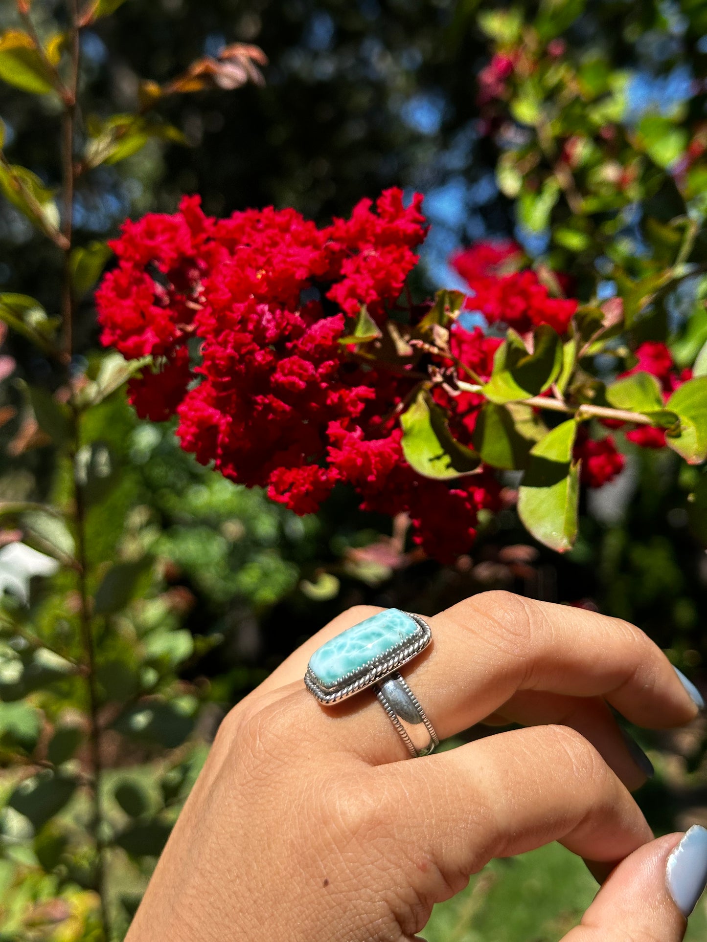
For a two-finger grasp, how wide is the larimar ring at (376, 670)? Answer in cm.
Around 2.1 centimeters
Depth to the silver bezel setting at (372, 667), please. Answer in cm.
Around 14.7 centimeters
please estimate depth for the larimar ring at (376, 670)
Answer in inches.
Around 5.8 inches
